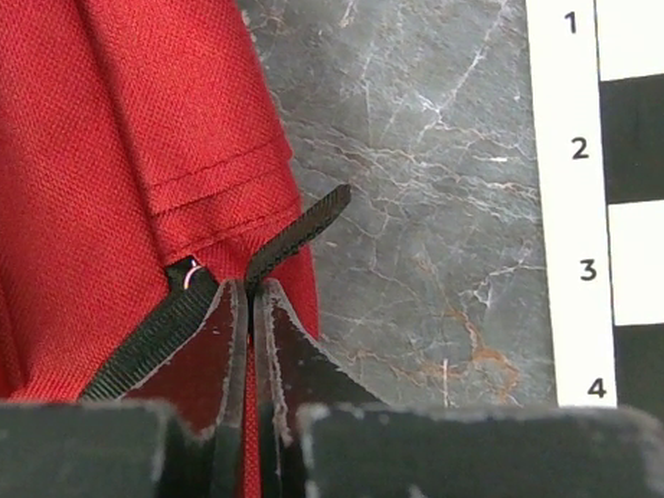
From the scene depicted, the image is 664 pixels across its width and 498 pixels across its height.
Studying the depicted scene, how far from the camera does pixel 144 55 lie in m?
0.14

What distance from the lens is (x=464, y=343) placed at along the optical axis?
207 millimetres

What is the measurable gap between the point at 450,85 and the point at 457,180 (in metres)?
0.03

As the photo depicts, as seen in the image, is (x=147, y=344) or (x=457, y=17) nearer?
(x=147, y=344)

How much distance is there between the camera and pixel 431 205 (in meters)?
0.20

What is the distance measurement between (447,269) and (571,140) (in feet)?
0.18

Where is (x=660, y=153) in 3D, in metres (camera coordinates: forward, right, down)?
(0.193, 0.096, -0.028)

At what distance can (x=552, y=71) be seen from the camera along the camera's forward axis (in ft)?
0.63

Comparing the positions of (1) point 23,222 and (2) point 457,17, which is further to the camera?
(2) point 457,17

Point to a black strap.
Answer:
(304,223)

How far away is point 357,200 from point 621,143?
79mm

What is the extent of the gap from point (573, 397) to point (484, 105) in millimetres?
95

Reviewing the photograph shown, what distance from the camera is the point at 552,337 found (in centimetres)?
20.3

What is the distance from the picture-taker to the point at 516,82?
19.4 cm

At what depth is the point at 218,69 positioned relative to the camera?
148mm

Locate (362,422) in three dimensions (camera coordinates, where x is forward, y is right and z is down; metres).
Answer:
(0.034, 0.002, 0.009)

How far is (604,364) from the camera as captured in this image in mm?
203
